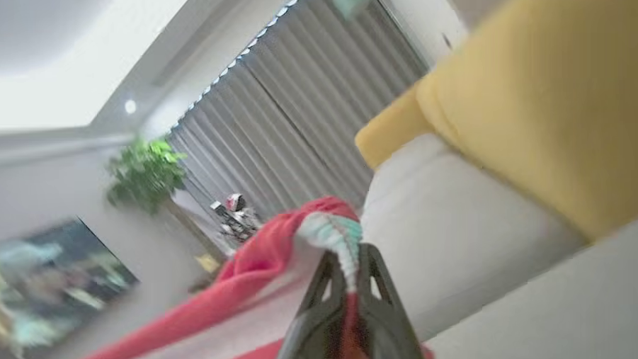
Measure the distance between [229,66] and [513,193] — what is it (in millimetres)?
3121

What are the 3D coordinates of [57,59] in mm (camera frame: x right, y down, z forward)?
(-1923, -888, 2720)

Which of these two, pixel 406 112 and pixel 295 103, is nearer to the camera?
pixel 406 112

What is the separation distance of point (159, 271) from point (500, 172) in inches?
108.21

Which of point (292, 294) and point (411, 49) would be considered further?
point (411, 49)

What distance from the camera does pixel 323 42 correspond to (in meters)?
3.23

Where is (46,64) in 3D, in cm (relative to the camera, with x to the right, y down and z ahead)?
(-197.8, -83.9, 268.0)

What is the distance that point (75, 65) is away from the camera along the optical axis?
9.347ft

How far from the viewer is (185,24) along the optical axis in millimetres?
3203

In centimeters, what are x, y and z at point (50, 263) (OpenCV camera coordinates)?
(-174.1, 54.9, 235.1)

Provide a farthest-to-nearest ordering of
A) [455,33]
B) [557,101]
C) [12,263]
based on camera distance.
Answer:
[12,263] > [455,33] > [557,101]

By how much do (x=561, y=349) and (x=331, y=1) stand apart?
3.31 m

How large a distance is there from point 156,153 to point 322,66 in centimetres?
164.8

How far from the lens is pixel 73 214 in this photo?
271.6cm

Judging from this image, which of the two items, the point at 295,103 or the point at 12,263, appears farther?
the point at 295,103

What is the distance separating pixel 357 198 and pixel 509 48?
2.93 m

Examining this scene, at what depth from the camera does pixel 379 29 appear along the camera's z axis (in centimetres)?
310.0

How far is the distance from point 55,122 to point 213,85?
131.9 cm

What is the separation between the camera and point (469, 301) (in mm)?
578

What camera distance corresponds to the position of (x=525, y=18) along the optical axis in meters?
0.47

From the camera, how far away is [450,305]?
0.59m

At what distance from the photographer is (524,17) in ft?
1.55

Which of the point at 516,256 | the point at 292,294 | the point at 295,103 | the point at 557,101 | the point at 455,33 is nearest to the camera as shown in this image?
the point at 292,294
